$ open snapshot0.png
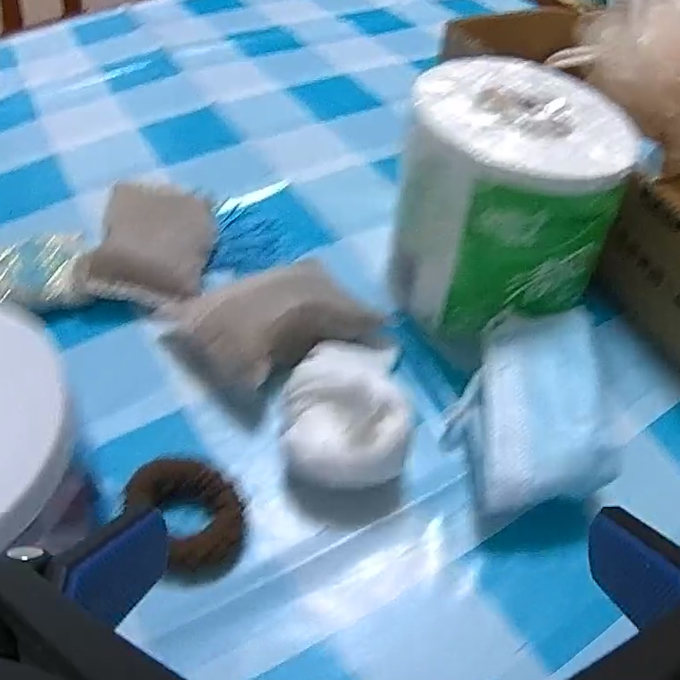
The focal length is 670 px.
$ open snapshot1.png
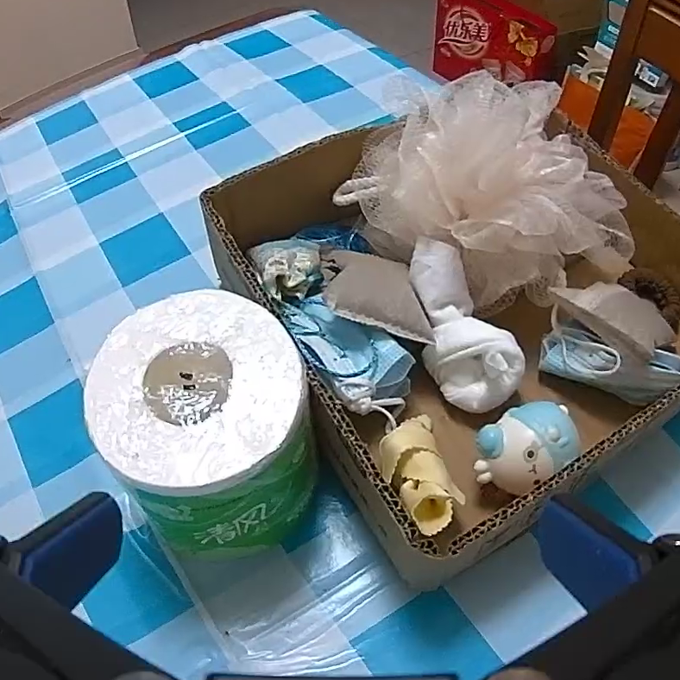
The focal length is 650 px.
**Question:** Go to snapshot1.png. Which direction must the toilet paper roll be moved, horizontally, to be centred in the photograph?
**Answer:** right

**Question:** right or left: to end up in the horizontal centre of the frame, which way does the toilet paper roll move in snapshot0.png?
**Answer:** left

